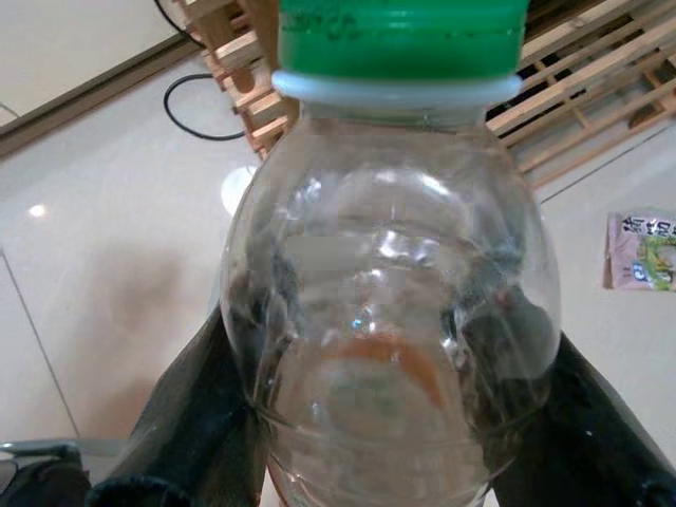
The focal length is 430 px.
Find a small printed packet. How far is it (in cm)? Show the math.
Location: (641, 237)
Edges: (639, 288), (642, 210)
Apparent span = √((642 - 639)² + (288 - 210)²) = 78 px
Physical span ≈ 12.4 cm
Depth = focal length × physical span / apparent span = 430 × 12.4 / 78 = 68.4 cm
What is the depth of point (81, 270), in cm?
71.4
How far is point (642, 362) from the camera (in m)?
0.609
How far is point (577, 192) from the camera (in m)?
0.673
